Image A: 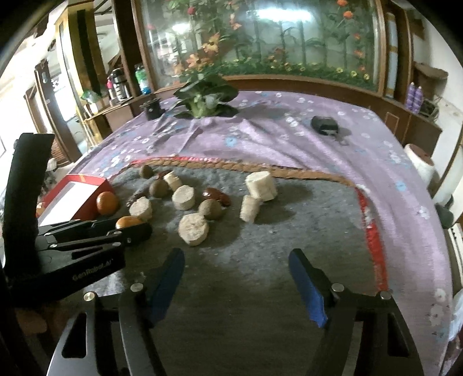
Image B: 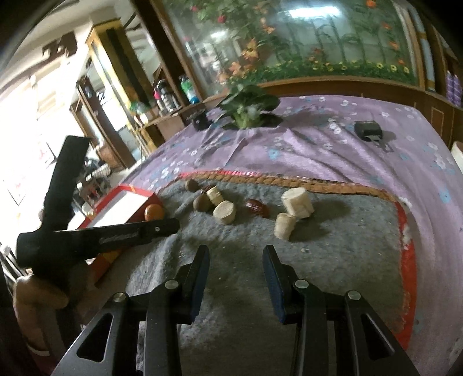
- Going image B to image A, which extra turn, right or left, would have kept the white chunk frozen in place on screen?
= left
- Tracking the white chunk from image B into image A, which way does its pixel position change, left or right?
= left
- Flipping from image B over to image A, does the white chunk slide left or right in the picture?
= left
